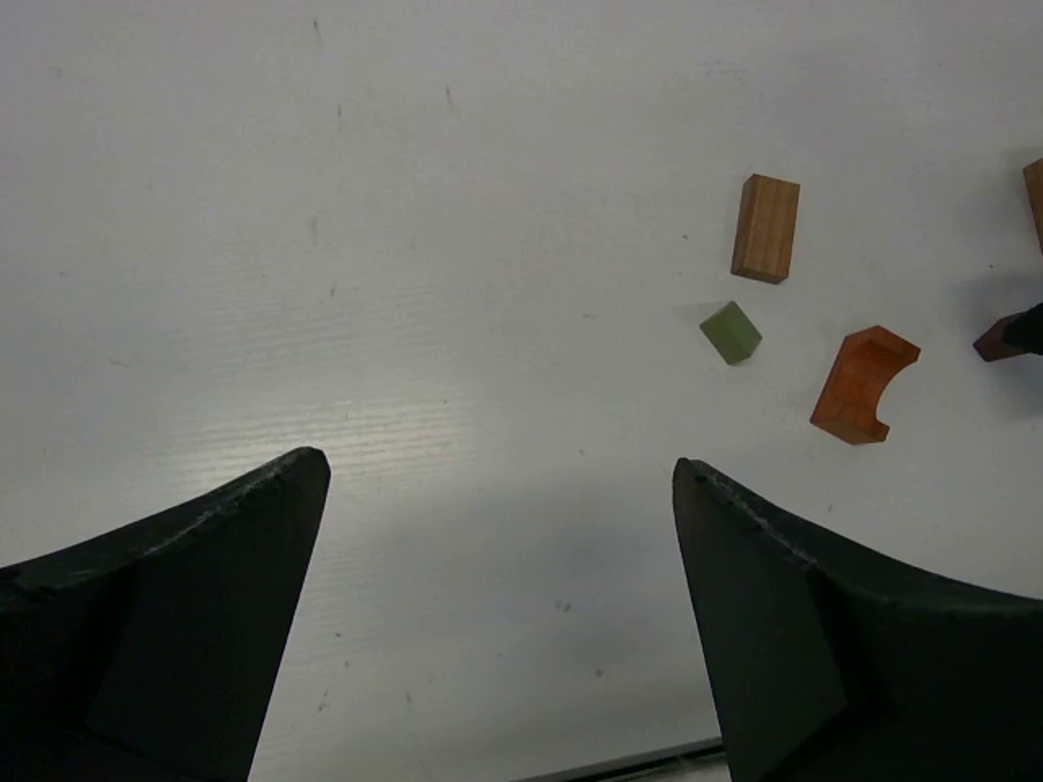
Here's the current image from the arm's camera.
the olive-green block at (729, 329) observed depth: 36.5 cm
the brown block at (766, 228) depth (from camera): 37.1 cm
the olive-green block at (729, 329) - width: 2.5 cm
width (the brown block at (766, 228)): 3.2 cm
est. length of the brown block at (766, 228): 6.1 cm
